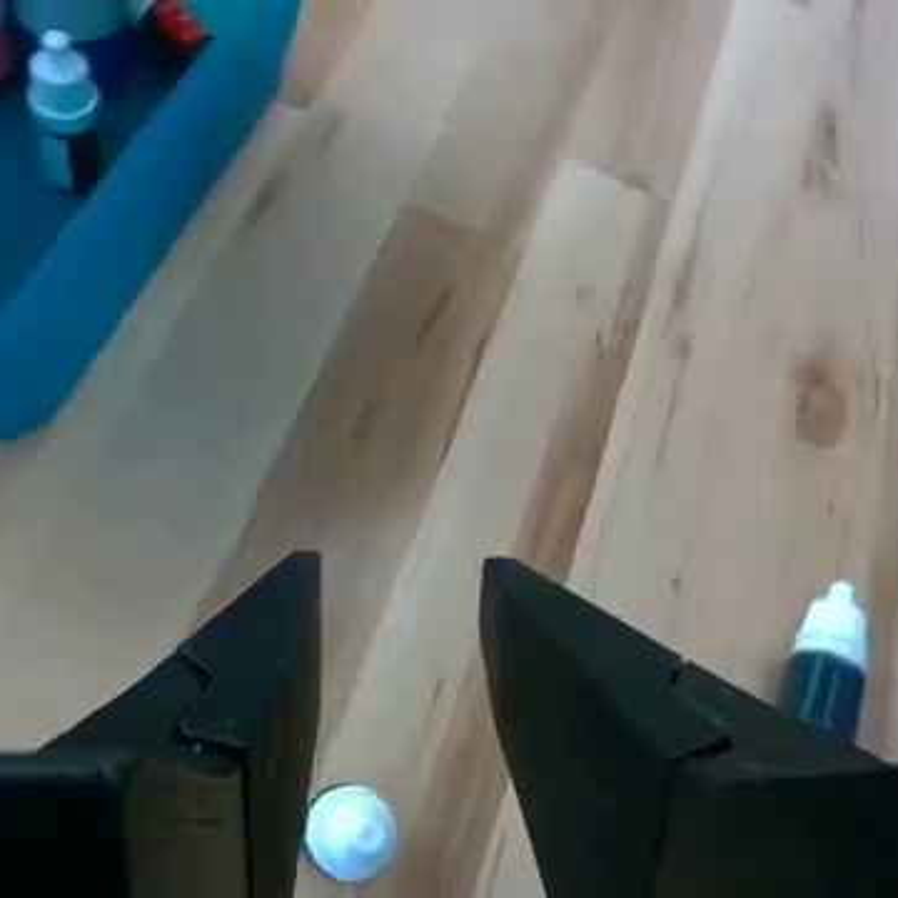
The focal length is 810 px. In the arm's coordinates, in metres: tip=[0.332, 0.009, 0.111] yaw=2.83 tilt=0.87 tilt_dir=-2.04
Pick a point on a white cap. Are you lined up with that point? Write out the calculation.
White cap: at (342, 831)
Going straight down, the gripper lands at: (309, 736)
Error right in the image ≈ 0.008 m
Error up in the image ≈ -0.022 m
Image right, in the arm's axes = (cos(yaw), sin(yaw)) = (cos(2.83), sin(2.83)) = (-0.952, 0.307)
Image up, in the arm's axes = (-sin(yaw), cos(yaw)) = (-0.307, -0.952)
Move = error right × image right + error up × image up = 0.008 × (-0.952, 0.307) + (-0.022) × (-0.307, -0.952) = (-0.001, 0.023) m
New position = tip + move = (0.332, 0.009) + (-0.001, 0.023) = (0.331, 0.032) m
Distance to move = √((-0.001)² + 0.023²) = 0.023 m
Lined up (within 0.02 m)? 0.023 ≥ 0.02, so no
